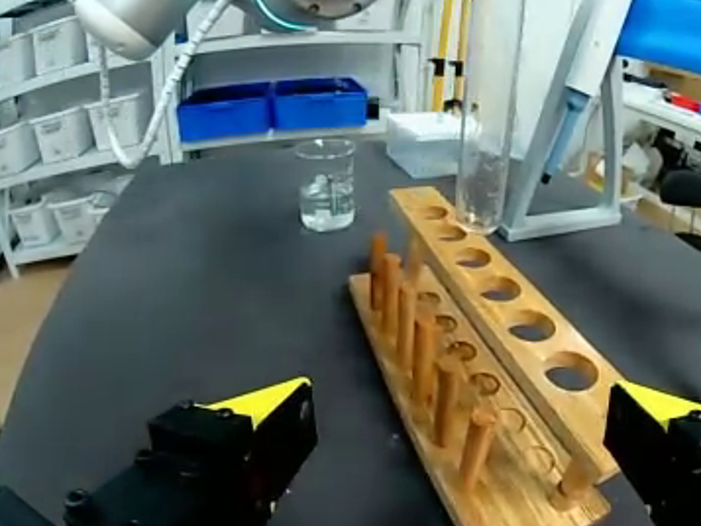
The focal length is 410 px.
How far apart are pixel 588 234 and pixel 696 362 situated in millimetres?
212

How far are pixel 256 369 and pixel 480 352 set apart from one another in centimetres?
15.0

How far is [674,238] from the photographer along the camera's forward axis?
1.257 feet

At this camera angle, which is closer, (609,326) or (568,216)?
(609,326)

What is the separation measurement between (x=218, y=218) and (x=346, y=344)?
265mm

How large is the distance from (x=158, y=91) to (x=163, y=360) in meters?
1.674

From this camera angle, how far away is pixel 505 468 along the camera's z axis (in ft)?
0.583

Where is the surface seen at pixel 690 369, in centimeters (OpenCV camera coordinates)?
(23.8, 8.5, 21.8)

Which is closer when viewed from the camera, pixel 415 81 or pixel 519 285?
pixel 519 285

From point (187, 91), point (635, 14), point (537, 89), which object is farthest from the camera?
point (537, 89)

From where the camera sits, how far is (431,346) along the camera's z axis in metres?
0.197

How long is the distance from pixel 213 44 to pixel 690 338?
178.6 centimetres

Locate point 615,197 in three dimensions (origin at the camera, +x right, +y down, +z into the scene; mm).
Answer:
(304, -76, 405)

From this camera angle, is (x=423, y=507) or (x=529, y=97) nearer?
(x=423, y=507)

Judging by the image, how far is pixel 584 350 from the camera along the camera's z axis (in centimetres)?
14.6

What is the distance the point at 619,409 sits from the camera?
8.5 cm

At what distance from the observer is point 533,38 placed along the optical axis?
2.217 meters

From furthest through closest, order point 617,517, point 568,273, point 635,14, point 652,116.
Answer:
point 652,116, point 568,273, point 635,14, point 617,517

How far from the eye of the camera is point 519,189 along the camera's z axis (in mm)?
383

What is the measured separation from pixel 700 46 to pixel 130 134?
2.004m

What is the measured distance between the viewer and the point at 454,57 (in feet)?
6.895

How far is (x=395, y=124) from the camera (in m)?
0.586

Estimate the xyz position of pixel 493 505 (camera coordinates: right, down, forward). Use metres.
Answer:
(0.059, 0.115, 0.161)
